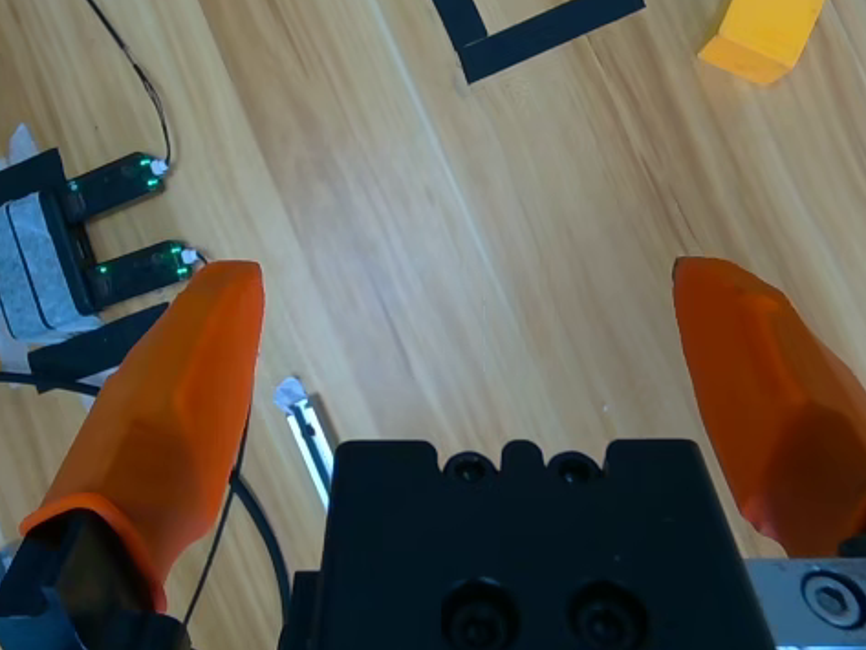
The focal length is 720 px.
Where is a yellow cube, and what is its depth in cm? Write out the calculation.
Location: (773, 13)
Edge pixels: (730, 8), (805, 46)
Span in pixels = √((805 - 730)² + (46 - 8)²) = 84 px
True span ≈ 3.9 cm
Depth = focal length · true span / span in pixels = 720 · 3.9 / 84 = 33.4 cm
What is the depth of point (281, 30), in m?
0.40
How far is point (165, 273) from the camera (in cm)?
38.4
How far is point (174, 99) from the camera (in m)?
0.40
